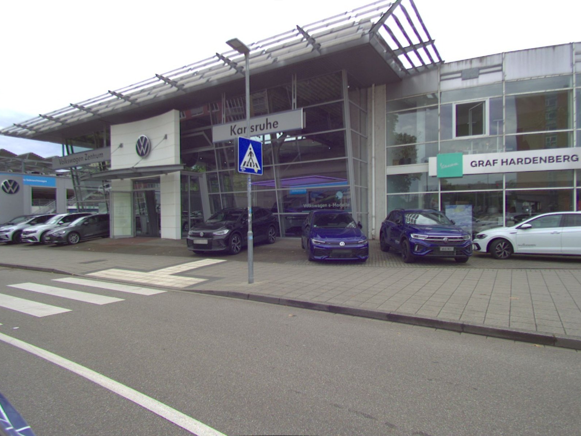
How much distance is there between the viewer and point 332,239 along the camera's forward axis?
10.3 metres

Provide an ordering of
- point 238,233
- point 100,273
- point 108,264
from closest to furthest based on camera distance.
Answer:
point 100,273, point 108,264, point 238,233

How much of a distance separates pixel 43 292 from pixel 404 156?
45.3 ft

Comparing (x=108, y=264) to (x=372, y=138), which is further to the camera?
(x=372, y=138)

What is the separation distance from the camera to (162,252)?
14430mm

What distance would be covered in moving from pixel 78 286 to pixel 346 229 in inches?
284

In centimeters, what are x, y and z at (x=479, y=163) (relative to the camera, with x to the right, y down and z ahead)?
(714, -199, 1386)

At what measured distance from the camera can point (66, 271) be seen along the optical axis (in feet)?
35.1

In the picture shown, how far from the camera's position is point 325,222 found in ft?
43.7

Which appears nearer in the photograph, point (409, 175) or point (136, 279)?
point (136, 279)

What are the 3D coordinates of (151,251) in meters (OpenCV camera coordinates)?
(-5.79, 1.34, 14.94)

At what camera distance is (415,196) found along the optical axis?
18088 mm

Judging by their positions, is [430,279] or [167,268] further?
[167,268]

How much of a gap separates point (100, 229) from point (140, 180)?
3.96 meters

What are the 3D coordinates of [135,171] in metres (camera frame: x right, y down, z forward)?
(-7.01, -2.03, 16.21)

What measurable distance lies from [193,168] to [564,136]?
18.2m

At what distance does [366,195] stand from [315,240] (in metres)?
6.57

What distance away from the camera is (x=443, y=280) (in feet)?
25.9

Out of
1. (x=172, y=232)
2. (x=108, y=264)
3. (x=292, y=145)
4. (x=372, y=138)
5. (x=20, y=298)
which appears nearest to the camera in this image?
(x=20, y=298)

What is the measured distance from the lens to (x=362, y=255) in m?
10.2

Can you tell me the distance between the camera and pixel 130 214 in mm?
19262

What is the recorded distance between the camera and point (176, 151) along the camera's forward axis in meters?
17.3

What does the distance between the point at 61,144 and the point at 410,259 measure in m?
27.6
